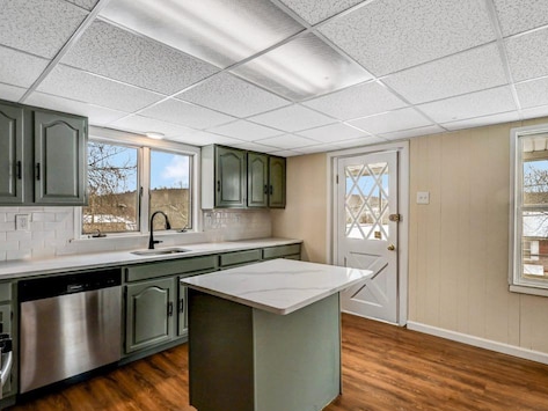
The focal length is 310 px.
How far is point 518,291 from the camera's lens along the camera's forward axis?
8.74ft

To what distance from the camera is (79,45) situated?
1.69m

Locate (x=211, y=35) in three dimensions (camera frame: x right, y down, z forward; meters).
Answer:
(-0.29, -0.83, 1.57)

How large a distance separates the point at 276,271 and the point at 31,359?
1834 mm

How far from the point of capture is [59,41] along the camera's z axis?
1.65 meters

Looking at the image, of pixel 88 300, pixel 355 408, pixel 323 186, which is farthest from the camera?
pixel 323 186

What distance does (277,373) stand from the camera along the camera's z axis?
1.74 meters

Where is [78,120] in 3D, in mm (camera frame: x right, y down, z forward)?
(-1685, -735, 2927)

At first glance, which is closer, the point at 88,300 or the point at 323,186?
the point at 88,300

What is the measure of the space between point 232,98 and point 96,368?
2.41m

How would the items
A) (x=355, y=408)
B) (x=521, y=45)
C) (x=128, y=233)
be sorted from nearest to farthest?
(x=521, y=45) → (x=355, y=408) → (x=128, y=233)

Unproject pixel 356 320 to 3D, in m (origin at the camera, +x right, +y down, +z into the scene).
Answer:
(1.04, 1.42, 3.77)

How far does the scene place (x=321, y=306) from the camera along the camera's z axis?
2076 millimetres

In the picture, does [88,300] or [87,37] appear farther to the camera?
[88,300]

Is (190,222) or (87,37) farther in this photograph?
(190,222)

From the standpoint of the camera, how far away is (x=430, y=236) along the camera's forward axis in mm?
3281

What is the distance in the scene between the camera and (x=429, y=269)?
3.28 meters

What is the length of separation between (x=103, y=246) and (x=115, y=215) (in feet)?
1.14

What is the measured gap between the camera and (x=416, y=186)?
340cm

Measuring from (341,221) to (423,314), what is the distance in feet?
4.89

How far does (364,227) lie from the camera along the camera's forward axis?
3903 mm

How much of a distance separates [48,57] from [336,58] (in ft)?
5.15

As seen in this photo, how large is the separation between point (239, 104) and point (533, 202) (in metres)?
2.79
